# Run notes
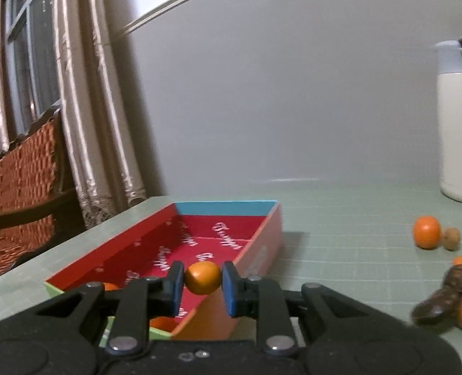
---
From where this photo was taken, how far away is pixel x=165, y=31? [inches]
25.6
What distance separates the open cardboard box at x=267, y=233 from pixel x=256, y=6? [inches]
21.1
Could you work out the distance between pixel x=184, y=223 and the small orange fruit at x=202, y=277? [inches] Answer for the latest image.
11.7
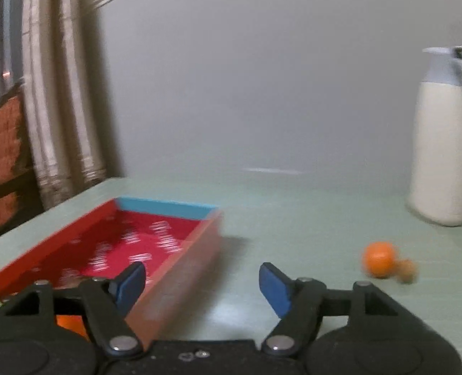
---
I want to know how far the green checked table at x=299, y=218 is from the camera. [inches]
15.8
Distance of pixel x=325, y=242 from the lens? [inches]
13.2
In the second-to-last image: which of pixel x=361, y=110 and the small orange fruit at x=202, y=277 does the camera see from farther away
pixel x=361, y=110
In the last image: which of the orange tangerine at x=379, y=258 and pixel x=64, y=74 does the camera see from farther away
pixel x=64, y=74
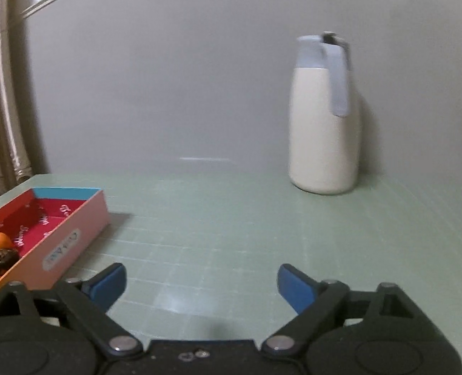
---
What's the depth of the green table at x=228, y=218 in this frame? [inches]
15.5
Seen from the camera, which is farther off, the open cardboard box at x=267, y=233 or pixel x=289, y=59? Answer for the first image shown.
pixel x=289, y=59
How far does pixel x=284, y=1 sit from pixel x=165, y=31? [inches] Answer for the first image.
13.6
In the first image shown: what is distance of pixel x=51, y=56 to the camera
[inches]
50.1
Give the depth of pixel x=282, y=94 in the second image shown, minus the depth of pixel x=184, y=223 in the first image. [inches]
3.7
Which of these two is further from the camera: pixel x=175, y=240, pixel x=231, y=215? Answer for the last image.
pixel x=231, y=215
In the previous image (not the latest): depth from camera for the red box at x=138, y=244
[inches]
14.0
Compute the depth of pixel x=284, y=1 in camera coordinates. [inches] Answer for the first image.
19.3
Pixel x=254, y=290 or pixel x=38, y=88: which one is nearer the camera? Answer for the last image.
pixel x=254, y=290
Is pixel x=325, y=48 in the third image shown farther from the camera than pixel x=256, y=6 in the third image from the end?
no
